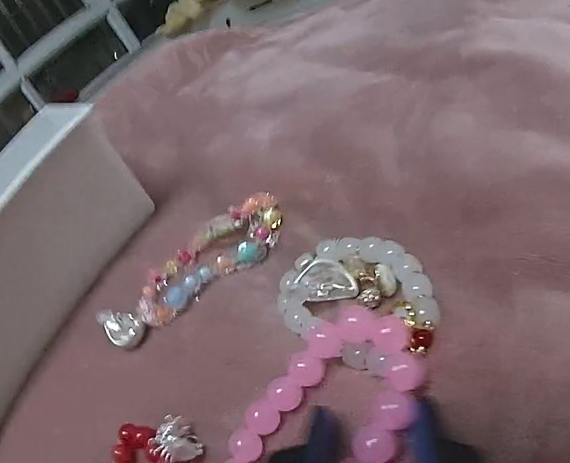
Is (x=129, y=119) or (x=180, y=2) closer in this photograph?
(x=129, y=119)

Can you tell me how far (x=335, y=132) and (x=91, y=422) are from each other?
0.191 m

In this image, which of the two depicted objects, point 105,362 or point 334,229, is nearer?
point 334,229

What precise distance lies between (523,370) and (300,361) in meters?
0.072

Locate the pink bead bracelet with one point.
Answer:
[375,445]

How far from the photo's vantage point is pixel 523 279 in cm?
10.5

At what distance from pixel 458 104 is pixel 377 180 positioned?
0.164 feet

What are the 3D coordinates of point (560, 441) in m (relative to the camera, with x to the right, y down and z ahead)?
(0.062, 0.047, 0.068)

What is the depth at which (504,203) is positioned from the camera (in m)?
0.121

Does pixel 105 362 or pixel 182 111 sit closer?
pixel 105 362

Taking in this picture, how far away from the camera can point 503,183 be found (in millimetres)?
124

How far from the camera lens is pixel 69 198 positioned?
240mm

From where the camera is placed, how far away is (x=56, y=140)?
0.720ft

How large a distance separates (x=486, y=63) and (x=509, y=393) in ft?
0.494

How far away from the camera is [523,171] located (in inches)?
4.75

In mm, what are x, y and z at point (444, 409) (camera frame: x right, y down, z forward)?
(41, 47, 94)

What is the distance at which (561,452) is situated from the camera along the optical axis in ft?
0.217

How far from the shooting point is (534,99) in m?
0.134
